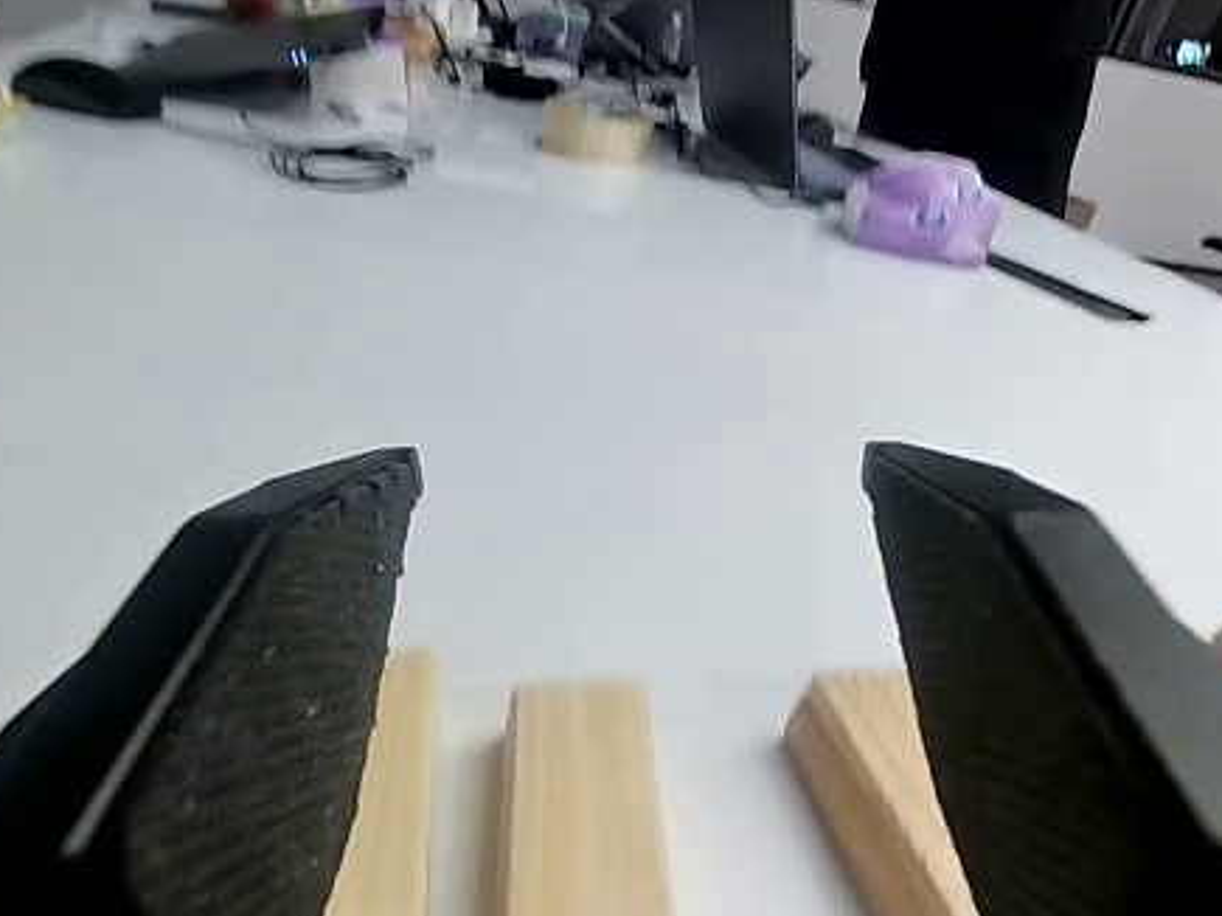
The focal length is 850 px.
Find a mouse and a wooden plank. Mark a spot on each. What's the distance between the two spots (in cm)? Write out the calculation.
Mouse: at (66, 85), depth ≈ 63.1 cm
Wooden plank: at (582, 908), depth ≈ 16.3 cm
Offset in the image plane ≈ 52.3 cm
Depth offset = 63.1 - 16.3 = 46.8 cm
Distance = √(offset in the image plane² + depth offset²) = √(52.3² + 46.8²) = 70.2 cm
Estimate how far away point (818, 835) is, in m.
0.208
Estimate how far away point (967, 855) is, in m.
0.077
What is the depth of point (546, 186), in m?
0.732
